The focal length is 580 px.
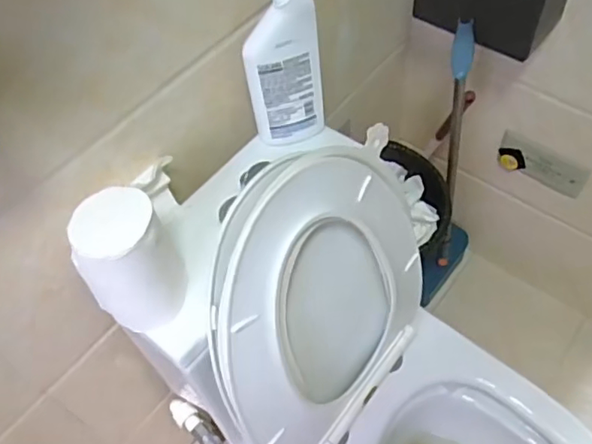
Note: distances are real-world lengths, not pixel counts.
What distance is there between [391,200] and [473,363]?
1.173 feet

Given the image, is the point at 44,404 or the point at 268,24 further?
the point at 44,404

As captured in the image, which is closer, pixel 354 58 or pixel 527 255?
pixel 354 58

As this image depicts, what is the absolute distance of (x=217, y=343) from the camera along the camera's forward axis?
62.3cm

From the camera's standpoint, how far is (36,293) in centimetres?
66.7

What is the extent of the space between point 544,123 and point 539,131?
0.070ft

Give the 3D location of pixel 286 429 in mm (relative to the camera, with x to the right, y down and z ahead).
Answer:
(-12, 266, 756)

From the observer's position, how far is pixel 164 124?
2.287 feet

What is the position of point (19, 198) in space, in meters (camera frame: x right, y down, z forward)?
(-0.273, -0.023, 0.579)

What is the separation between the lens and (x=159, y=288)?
602mm

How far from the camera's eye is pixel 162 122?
693 millimetres

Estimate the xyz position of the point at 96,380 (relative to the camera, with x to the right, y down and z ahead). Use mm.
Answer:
(-291, 231, 863)

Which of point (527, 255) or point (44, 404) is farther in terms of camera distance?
point (527, 255)

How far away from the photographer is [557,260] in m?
1.414

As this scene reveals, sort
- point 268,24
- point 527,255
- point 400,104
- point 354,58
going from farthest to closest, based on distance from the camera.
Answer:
point 527,255 > point 400,104 > point 354,58 > point 268,24

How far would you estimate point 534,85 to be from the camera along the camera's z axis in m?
1.049

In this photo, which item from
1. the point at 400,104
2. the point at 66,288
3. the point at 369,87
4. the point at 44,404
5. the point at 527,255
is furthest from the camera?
the point at 527,255

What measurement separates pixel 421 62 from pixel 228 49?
0.602 m

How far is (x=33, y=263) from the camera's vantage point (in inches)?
25.23

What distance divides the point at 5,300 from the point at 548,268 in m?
1.235

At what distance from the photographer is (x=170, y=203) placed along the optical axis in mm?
731

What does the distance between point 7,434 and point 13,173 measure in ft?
1.294

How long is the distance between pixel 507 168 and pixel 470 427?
0.535 metres
